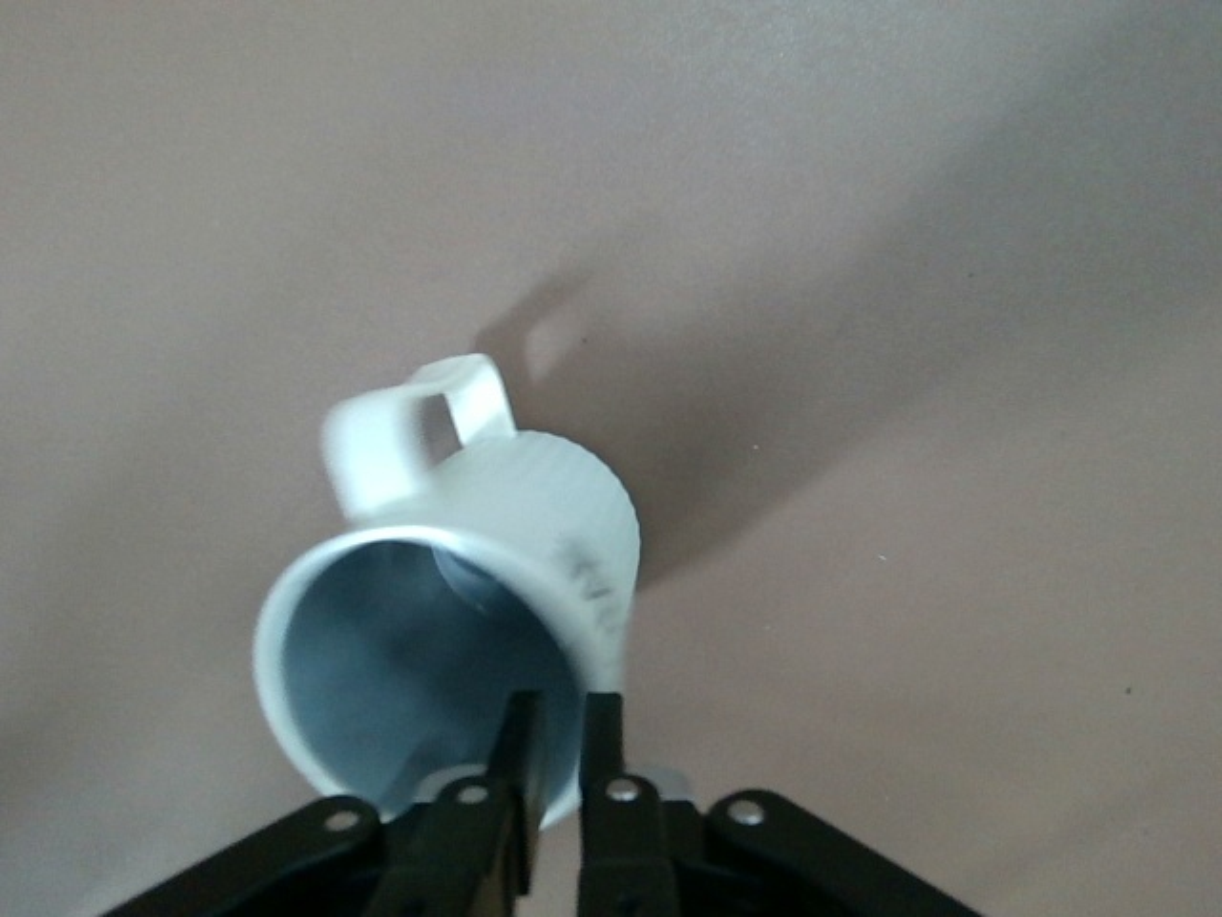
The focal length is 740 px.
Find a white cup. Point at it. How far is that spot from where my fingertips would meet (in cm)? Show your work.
Where the fingertips would meet: at (567, 730), depth ≈ 16.4 cm
White cup: at (396, 639), depth ≈ 21.1 cm
Ahead = object depth - fingertip depth = 21.1 - 16.4 = 4.7 cm
Right of the fingertips ≈ -5.2 cm
Down from the fingertips ≈ -0.9 cm
Total distance = √(ahead² + right² + down²) = √(4.7² + (-5.2)² + (-0.9)²) = 7.1 cm
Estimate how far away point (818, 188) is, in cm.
21.5
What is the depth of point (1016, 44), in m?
0.20
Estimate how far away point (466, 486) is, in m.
0.18
